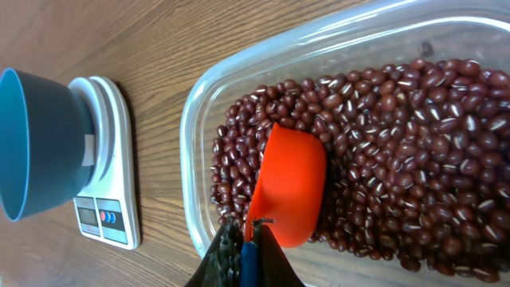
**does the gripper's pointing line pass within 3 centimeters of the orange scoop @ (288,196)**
yep

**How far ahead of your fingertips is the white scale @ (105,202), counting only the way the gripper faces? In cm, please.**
approx. 19.1 centimeters

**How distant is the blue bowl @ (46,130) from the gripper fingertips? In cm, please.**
approx. 25.2 centimeters

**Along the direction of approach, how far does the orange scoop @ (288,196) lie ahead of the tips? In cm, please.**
approx. 2.5 centimeters

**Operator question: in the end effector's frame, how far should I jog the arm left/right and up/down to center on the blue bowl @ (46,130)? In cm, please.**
left by 19.8 centimeters, down by 2.0 centimeters

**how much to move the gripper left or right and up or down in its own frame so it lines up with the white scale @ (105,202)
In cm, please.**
left by 18.7 centimeters, down by 13.2 centimeters

